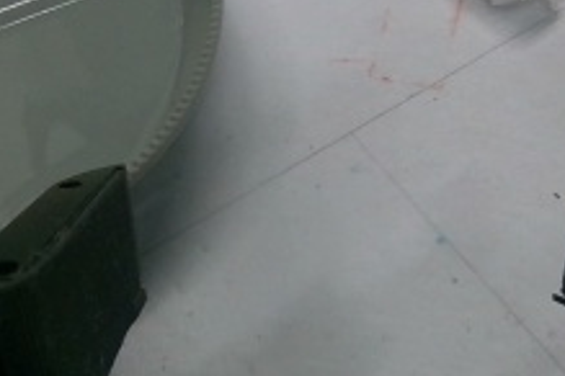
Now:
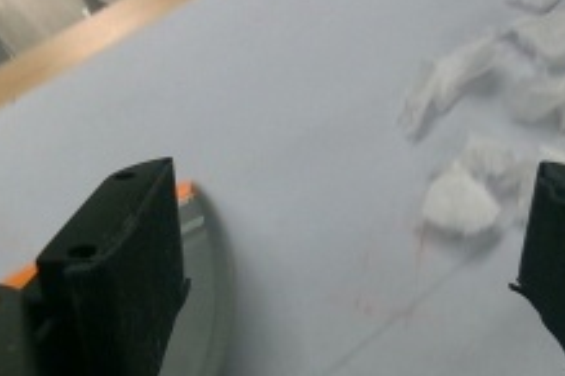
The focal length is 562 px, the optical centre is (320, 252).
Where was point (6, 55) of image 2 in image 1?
out of view
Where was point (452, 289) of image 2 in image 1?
[495, 66]
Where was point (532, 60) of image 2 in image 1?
out of view
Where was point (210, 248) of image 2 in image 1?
out of view
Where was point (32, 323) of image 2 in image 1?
on the gripper
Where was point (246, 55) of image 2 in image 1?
out of view
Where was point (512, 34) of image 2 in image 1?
out of view
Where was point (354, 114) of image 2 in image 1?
out of view
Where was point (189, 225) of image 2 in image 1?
out of view
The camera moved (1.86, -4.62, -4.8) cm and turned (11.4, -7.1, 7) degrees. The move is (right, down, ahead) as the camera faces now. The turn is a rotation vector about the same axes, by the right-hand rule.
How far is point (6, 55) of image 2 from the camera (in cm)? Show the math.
In image 1: out of view, so can't triangulate
Depth by eye: about 146.5 cm
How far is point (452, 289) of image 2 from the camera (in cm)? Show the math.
In image 1: (495, 66)
Lens distortion: small
Corrected for the turn = (495, 66) rotated by (-11.4, 7.1, -7) degrees = (546, 155)
Disparity in y = 155 - 289 = -134 px
Pixels from centre = 155 - 252 = -97 px
Depth = (focal length * move down - pixels from centre * move ahead) / disparity = (562 * (-4.62) - (-97) * (-4.8)) / (-134) = (-2596.44 - 465.6) / (-134) = -3062.04 / (-134) = 22.9 cm
